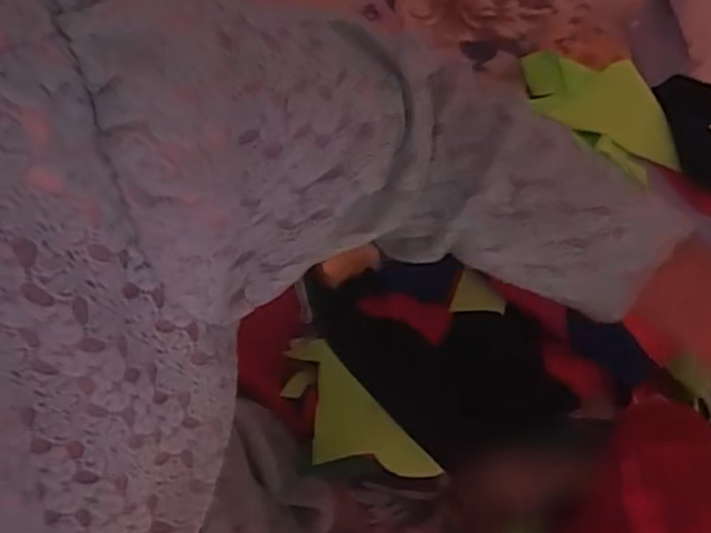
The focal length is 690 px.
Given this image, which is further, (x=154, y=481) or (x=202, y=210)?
(x=154, y=481)

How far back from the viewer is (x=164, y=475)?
290 mm

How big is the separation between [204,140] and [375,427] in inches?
15.40

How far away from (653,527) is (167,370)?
9.03 inches

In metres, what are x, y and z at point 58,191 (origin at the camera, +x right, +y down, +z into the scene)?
(-0.080, -0.020, 0.186)

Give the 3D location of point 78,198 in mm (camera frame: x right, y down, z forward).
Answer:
(-76, -19, 189)

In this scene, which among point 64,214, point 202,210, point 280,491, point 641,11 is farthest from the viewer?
point 641,11

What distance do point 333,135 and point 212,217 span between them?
0.076m

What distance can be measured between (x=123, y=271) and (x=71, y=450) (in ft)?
0.244

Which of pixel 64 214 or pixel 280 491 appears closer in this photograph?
pixel 64 214

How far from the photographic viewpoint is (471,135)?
315 mm

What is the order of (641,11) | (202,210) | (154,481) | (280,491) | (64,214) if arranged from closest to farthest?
1. (64,214)
2. (202,210)
3. (154,481)
4. (280,491)
5. (641,11)

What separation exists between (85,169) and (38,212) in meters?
0.017

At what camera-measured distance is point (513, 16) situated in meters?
0.718

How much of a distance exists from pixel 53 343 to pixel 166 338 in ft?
0.164

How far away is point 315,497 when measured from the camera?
0.546 meters

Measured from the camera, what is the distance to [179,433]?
0.288 meters

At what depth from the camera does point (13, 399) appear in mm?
217

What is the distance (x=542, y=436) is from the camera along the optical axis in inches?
22.14

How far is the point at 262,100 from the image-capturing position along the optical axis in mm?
241

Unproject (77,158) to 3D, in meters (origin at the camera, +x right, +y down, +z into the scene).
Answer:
(-0.075, -0.029, 0.185)

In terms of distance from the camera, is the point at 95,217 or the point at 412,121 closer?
the point at 95,217

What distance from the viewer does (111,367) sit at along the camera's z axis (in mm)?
232
